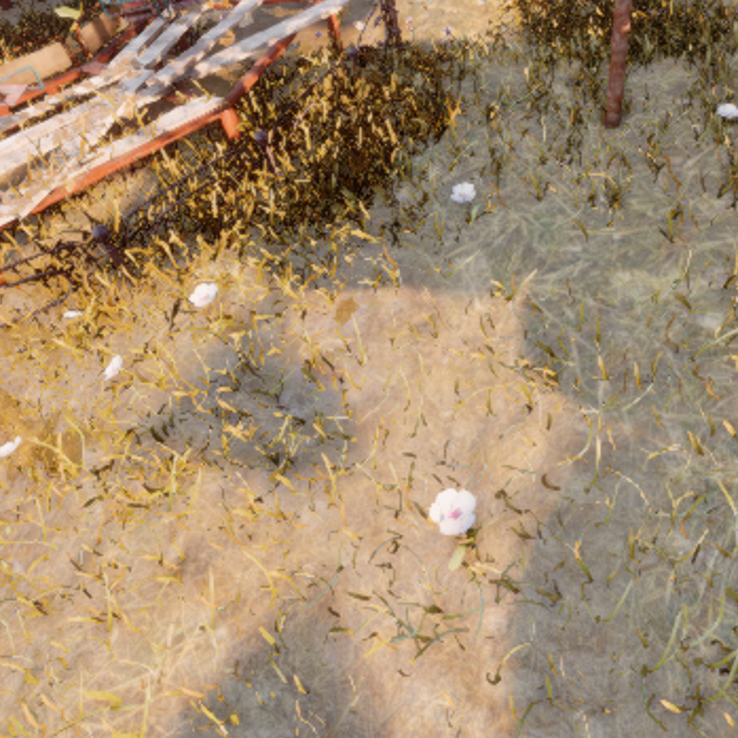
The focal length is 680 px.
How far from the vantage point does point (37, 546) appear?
5825mm

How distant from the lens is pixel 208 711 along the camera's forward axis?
4405 mm

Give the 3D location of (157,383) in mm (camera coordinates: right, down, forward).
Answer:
(-1813, 94, 6275)

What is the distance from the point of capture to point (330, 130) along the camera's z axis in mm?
7694

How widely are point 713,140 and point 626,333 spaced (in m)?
2.48

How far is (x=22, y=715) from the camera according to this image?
4917mm

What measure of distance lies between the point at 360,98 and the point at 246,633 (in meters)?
6.30

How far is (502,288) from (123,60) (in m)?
6.59

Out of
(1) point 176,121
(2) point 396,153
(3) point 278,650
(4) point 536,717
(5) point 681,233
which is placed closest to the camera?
(4) point 536,717

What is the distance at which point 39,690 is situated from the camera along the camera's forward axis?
4988mm

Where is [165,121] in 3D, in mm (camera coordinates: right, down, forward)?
(-2360, -2958, 8118)

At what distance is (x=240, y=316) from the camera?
6.56 metres

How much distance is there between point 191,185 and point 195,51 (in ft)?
7.03

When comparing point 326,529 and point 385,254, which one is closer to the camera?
point 326,529

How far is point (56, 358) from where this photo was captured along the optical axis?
23.4 ft

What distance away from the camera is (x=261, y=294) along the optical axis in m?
6.72

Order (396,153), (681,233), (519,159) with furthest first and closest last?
1. (396,153)
2. (519,159)
3. (681,233)

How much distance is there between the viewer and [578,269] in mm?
5795

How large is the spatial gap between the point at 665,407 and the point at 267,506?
10.3 feet

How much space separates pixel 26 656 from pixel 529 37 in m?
9.79

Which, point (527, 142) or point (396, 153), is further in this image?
point (396, 153)

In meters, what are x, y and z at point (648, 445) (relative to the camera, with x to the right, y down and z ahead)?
(2.07, 0.55, 4.85)

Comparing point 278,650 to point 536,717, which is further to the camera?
point 278,650
